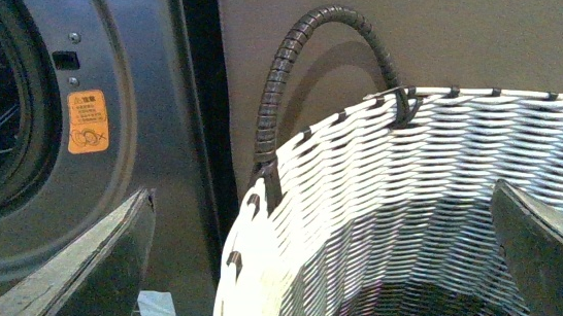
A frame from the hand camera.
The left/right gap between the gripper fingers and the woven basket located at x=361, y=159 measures 57mm to the right.
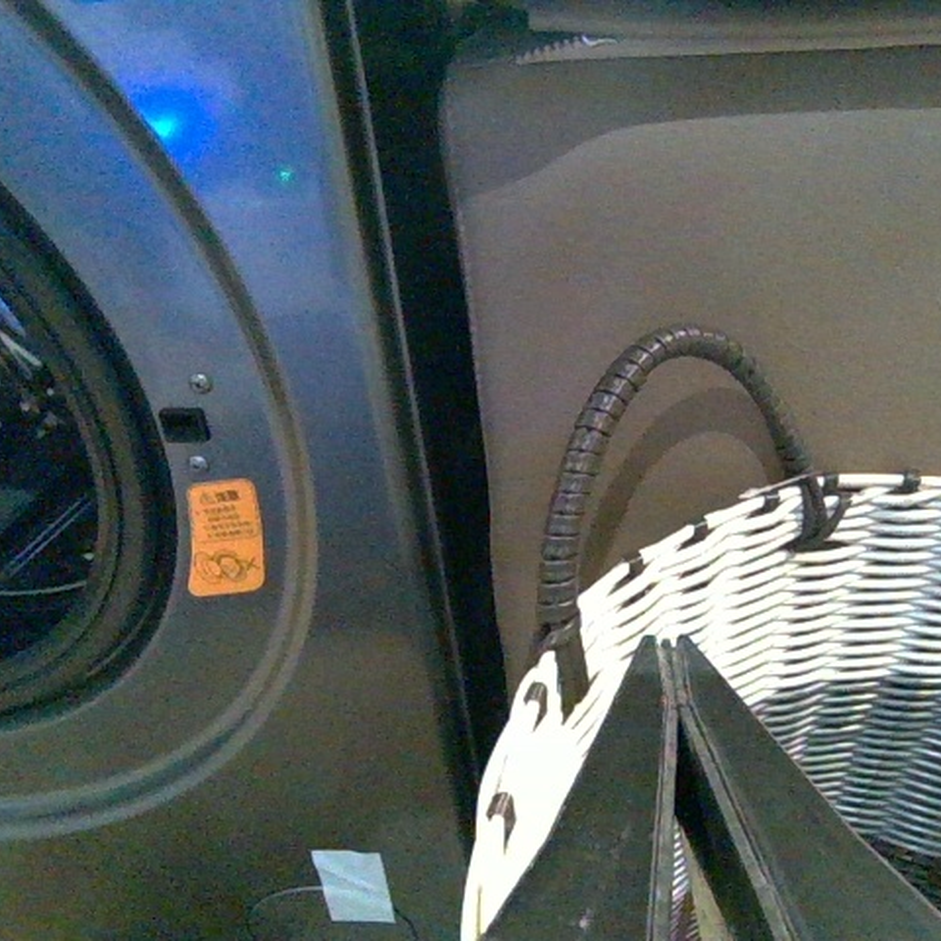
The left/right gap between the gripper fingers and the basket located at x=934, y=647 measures 159mm to the right.
